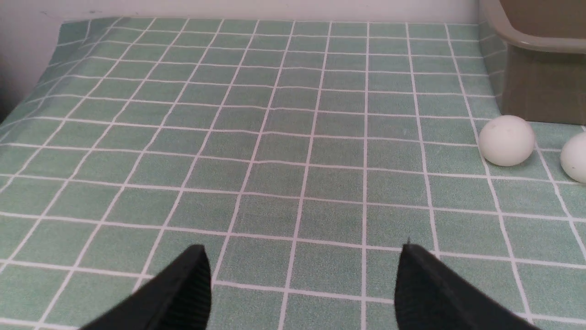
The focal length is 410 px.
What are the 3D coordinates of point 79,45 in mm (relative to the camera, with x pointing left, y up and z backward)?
(261, 151, -504)

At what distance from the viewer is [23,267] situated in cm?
27.2

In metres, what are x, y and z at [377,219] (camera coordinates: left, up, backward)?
(-0.059, -0.035, -0.294)

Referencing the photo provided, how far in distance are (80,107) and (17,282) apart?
196 millimetres

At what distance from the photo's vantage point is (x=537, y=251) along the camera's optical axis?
271 mm

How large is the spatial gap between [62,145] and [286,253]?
0.23m

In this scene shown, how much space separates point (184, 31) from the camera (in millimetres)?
523

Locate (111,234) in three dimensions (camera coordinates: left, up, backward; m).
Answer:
(0.128, -0.045, -0.290)

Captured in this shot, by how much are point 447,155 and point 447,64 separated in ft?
0.50

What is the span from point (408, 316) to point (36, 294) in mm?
246

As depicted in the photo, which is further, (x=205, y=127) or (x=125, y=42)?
(x=125, y=42)

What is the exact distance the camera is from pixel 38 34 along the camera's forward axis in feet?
1.87

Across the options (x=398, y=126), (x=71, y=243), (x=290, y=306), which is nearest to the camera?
(x=290, y=306)

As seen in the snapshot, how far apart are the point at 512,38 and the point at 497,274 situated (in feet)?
0.56

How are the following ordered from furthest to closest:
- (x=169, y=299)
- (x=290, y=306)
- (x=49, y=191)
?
(x=49, y=191), (x=290, y=306), (x=169, y=299)

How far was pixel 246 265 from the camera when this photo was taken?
10.63 inches

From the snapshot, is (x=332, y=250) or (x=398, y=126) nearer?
(x=332, y=250)

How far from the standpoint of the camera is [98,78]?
44.6 cm

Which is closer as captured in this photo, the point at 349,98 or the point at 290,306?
the point at 290,306

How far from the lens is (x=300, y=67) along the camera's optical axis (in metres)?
0.45

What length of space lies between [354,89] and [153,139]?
0.20m

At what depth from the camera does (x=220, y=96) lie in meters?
0.41

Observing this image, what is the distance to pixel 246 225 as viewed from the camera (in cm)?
29.4
